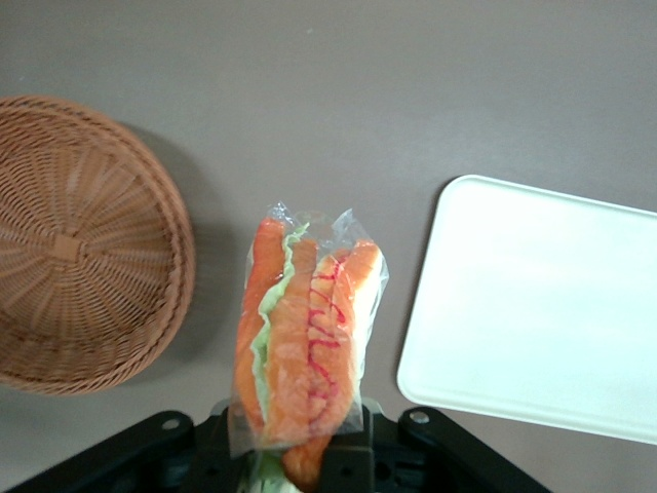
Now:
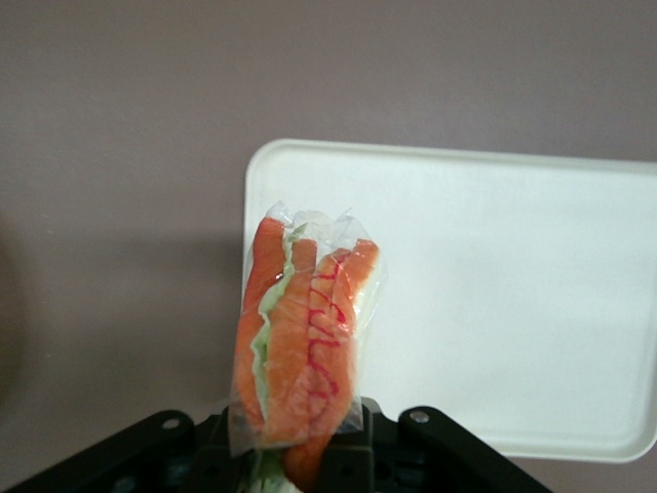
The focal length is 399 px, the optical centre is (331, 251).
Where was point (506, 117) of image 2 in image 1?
[637, 180]
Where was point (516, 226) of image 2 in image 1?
[628, 263]
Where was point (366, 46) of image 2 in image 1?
[544, 112]
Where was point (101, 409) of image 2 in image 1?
hidden
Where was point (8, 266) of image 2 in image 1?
[231, 240]
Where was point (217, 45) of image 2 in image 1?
[432, 93]
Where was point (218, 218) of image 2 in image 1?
[406, 225]
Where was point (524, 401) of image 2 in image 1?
[608, 395]
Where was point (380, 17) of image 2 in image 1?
[559, 92]
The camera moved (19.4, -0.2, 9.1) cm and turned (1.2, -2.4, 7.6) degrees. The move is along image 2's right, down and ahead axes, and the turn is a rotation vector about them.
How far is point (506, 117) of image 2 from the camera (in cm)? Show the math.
Same point in image 1: (637, 180)
Lens distortion: small
Corrected for the turn = (637, 180) rotated by (-1.2, 2.4, -7.6) degrees = (651, 144)
Shift in x = 651 − 506 = 145 px
Pixels from centre = 651 − 331 = 320 px
Depth = (focal length × move right − pixels from centre × move ahead) ÷ shift = (399 × 19.4 − 320 × 9.1) ÷ 145 = (7740.6 − 2912) ÷ 145 = 4828.6 ÷ 145 = 33.3 cm
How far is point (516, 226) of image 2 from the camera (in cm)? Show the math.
Same point in image 1: (628, 263)
Lens distortion: small
Corrected for the turn = (628, 263) rotated by (-1.2, 2.4, -7.6) degrees = (654, 230)
Shift in x = 654 − 516 = 138 px
Pixels from centre = 654 − 331 = 323 px
Depth = (focal length × move right − pixels from centre × move ahead) ÷ shift = (399 × 19.4 − 323 × 9.1) ÷ 138 = (7740.6 − 2939.3) ÷ 138 = 4801.3 ÷ 138 = 34.8 cm
